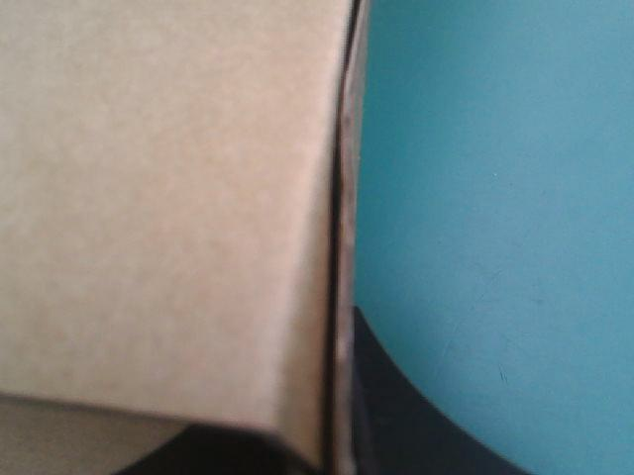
Comparing how far the surface at [561, 348] and the surface at [369, 252] are from the camera, the farther is the surface at [369, 252].
The image puts the surface at [626, 281] at a depth of 0.216m.
The estimated depth of the surface at [489, 199] from the camera is 0.246m.
The surface at [466, 311] lies at roughly 0.227m from the camera.
